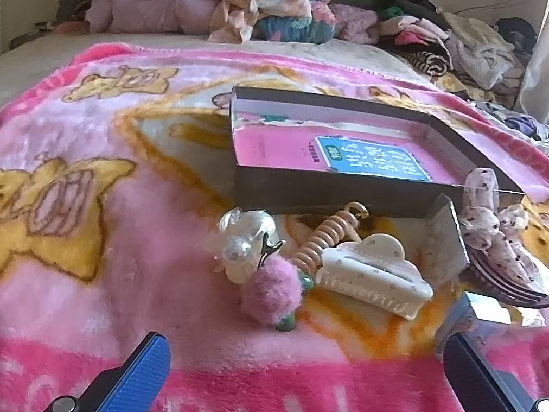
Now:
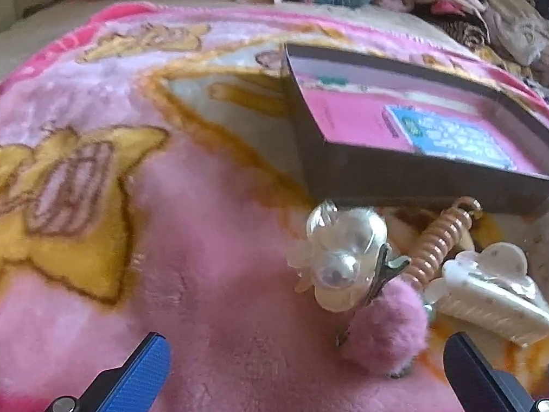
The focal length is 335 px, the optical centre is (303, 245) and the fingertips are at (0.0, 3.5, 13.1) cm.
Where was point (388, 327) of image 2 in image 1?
[264, 285]
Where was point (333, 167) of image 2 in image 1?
[254, 186]
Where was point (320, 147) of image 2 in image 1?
[236, 171]
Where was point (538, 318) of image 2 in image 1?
[411, 290]
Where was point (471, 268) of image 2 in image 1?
[349, 253]
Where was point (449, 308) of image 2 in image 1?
[332, 285]
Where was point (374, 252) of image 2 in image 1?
[260, 237]
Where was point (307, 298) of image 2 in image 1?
[222, 275]
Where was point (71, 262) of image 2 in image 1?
[61, 253]
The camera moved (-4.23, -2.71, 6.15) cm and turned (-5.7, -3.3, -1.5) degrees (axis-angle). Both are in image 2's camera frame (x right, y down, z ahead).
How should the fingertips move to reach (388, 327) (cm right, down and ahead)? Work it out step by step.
Same point in image 1: (264, 285)
Lens distortion: small
With the camera's turn undone = (264, 285) rotated by (5.7, 3.3, 1.5) degrees = (283, 251)
Shift in x = 283 − 388 = -105 px
Pixels from centre = 283 − 303 = -20 px
Depth = (focal length × move right − pixels from centre × move ahead) / shift = (335 × (-4.23) − (-20) × 6.15) / (-105) = (-1417.05 − (-123)) / (-105) = -1294.05 / (-105) = 12.3 cm
Right of the camera ≈ 3.3 cm
Down from the camera ≈ 3.2 cm
From the fingertips = (right, down, depth) − fingertips = (3.3, 3.2, 12.3) − (0.0, 3.5, 13.1) = (3.3, -0.3, -0.8) cm
Between the fingers? maybe
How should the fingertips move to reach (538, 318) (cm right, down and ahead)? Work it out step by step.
Same point in image 1: (411, 290)
Lens distortion: too large to triangulate
Depth by eye ≈ 13.7 cm
Right of the camera ≈ 12.0 cm
Down from the camera ≈ 3.7 cm
From the fingertips = (right, down, depth) − fingertips = (12.0, 3.7, 13.7) − (0.0, 3.5, 13.1) = (12.0, 0.2, 0.6) cm
Between the fingers? no
